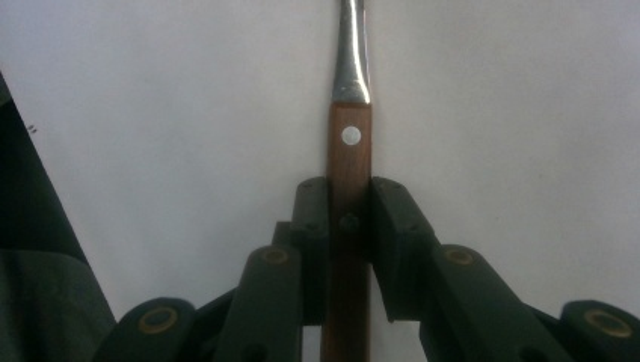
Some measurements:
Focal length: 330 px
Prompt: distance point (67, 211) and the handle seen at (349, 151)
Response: roughly 0.102 m

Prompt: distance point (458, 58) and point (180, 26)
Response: roughly 0.093 m

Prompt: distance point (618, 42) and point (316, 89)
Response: roughly 0.099 m

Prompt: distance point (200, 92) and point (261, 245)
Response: roughly 0.056 m

